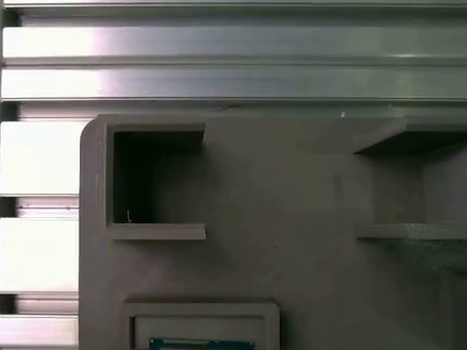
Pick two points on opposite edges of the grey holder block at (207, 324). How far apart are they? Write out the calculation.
True size ≈ 5.7 cm
Endpoints: (122, 323), (279, 326)
Apparent size = √((279 - 122)² + (326 - 323)²) = 157 px
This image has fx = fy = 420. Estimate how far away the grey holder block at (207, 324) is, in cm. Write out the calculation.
Distance = focal length · true size / apparent size = 420 · 5.7 / 157 = 15.2 cm
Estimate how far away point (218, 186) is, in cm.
16.5
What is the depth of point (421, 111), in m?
0.17
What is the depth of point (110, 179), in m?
0.13
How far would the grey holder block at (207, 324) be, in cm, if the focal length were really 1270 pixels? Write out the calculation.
Distance = focal length · true size / apparent size = 1270 · 5.7 / 157 = 46.1 cm
